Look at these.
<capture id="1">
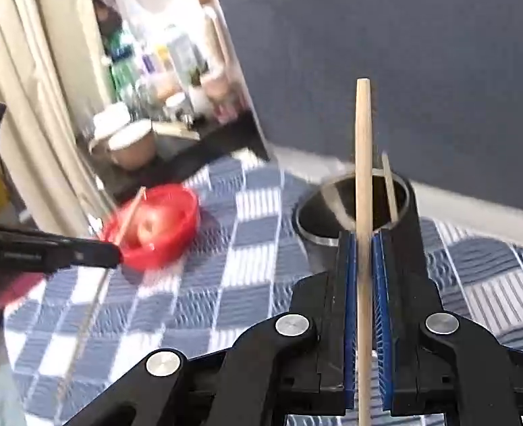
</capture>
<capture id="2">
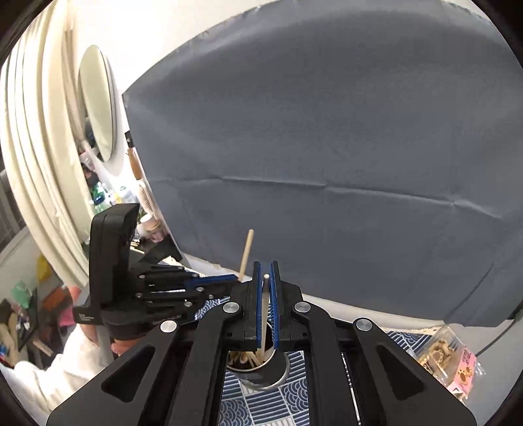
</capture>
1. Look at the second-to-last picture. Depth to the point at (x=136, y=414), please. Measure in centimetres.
Roughly 7 centimetres
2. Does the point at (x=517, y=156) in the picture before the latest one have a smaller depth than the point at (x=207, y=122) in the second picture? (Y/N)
N
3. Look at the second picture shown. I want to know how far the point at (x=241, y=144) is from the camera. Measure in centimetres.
Roughly 33 centimetres
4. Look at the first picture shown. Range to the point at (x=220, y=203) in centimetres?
Roughly 73 centimetres
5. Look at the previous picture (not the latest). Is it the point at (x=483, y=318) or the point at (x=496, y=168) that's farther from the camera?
The point at (x=496, y=168)
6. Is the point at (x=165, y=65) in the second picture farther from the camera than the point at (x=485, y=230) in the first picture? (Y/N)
N
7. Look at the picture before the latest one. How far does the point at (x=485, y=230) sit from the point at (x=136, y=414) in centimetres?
Roughly 49 centimetres
